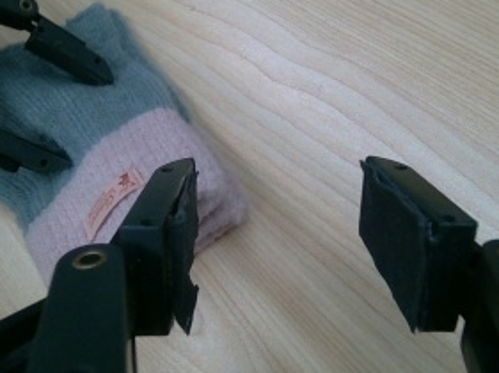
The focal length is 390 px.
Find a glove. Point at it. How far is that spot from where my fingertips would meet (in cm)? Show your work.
Where the fingertips would meet: at (278, 182), depth ≈ 11.2 cm
Glove: at (119, 126), depth ≈ 17.9 cm
Forward = object depth − fingertip depth = 17.9 − 11.2 = 6.7 cm
Right of the fingertips ≈ -6.8 cm
Down from the fingertips ≈ -2.2 cm
Distance = √(forward² + right² + down²) = √(6.7² + (-6.8)² + (-2.2)²) = 9.8 cm
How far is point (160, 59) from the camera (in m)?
0.214
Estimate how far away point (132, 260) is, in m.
0.070
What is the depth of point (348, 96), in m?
0.189
